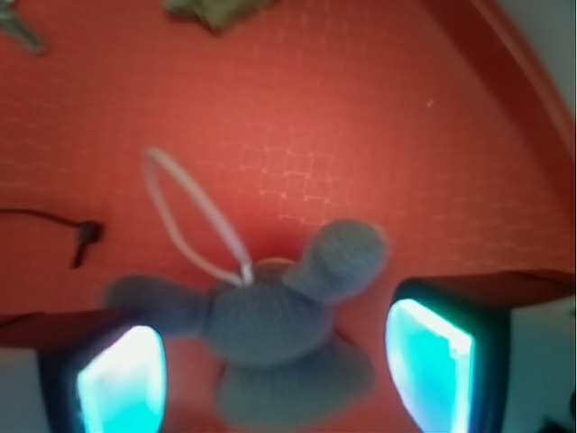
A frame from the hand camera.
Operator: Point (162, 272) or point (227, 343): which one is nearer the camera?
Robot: The nearer one is point (227, 343).
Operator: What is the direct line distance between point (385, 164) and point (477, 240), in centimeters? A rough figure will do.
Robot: It's about 5 cm.
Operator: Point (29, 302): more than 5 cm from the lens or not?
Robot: yes
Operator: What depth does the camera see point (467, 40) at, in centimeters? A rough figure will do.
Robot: 11 cm from the camera.
